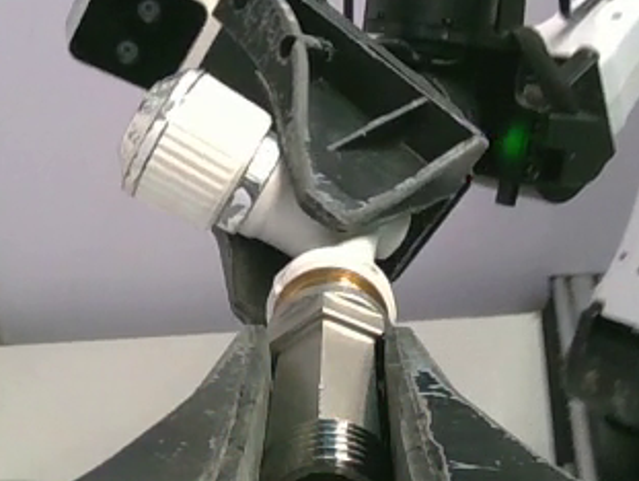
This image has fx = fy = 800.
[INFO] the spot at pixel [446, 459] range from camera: 8.6 cm
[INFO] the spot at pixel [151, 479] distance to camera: 8.1 cm
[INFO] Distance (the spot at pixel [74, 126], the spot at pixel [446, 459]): 87.9 cm
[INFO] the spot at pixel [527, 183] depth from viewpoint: 36.1 cm
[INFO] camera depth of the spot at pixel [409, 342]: 13.4 cm
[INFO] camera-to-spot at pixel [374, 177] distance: 20.9 cm
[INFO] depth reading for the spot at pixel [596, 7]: 41.5 cm
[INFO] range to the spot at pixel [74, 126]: 90.3 cm
